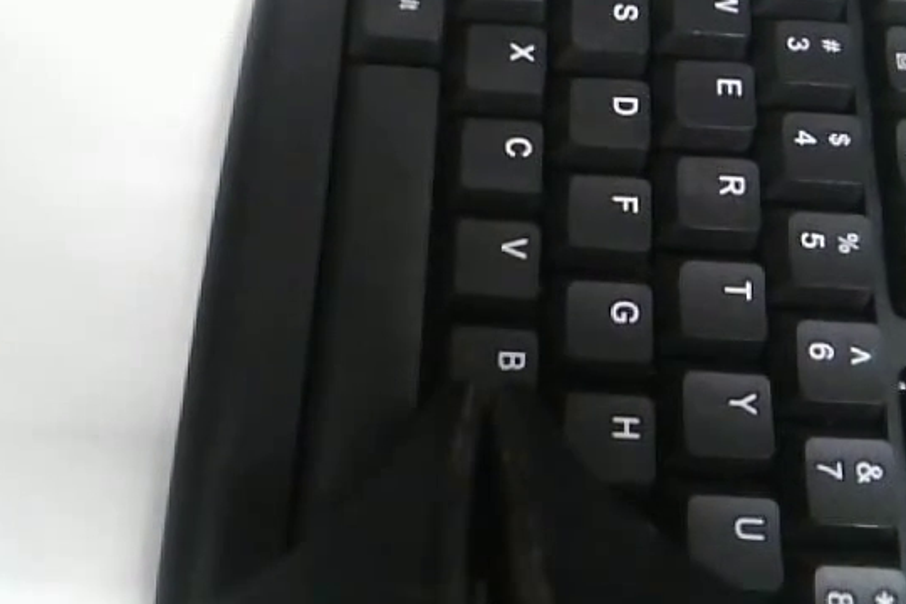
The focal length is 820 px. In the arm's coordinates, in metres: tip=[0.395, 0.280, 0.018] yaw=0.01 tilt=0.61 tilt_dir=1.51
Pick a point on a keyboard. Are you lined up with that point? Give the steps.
Keyboard: pixel (648, 153)
Going straight down, the gripper lands at: (478, 483)
Error right in the picture ≈ 0.030 m
Error up in the picture ≈ 0.058 m
Picture right, in the arm's axes = (cos(yaw), sin(yaw)) = (cos(0.01), sin(0.01)) = (1.000, 0.010)
Picture up, in the arm's axes = (-sin(yaw), cos(yaw)) = (-0.010, 1.000)
Move = error right * picture right + error up * picture up = 0.030 * (1.000, 0.010) + 0.058 * (-0.010, 1.000) = (0.029, 0.058) m
New position = tip + move = (0.395, 0.280) + (0.029, 0.058) = (0.424, 0.338) m
Length of the move = sqrt(0.029^2 + 0.058^2) = 0.065 m
Lined up (within 0.02 m)? 0.065 >= 0.02, so no
